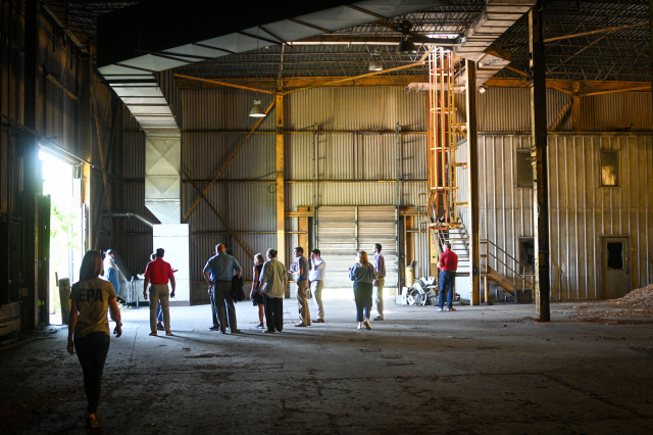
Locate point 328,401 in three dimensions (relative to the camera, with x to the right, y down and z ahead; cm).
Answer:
(2, 213, 658)

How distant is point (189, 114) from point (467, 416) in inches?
842

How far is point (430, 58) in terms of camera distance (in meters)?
22.2

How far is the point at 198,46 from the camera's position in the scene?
12.8 m

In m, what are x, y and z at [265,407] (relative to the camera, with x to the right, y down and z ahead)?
(-0.68, 2.12, 6.37)

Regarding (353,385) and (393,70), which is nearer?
(353,385)

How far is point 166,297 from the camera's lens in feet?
40.9

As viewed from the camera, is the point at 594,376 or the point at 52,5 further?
the point at 52,5

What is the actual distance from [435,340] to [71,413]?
6.86 m

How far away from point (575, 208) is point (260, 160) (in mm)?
12990

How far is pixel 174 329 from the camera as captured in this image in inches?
543

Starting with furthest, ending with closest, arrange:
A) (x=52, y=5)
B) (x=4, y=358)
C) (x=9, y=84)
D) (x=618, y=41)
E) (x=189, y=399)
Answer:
(x=618, y=41)
(x=52, y=5)
(x=9, y=84)
(x=4, y=358)
(x=189, y=399)

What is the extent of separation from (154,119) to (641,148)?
716 inches

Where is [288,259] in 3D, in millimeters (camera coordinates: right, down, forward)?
(-1669, 1847, 24875)

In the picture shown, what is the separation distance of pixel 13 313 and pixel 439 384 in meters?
10.0

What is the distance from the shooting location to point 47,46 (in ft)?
51.2

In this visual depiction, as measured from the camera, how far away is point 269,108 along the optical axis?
24984mm

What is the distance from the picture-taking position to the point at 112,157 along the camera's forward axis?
77.0ft

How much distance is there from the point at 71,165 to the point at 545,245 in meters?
15.1

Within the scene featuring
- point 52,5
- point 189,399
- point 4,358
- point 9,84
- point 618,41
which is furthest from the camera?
point 618,41

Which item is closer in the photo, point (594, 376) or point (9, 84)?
point (594, 376)

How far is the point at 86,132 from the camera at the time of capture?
1911cm

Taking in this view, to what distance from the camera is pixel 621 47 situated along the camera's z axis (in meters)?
22.2
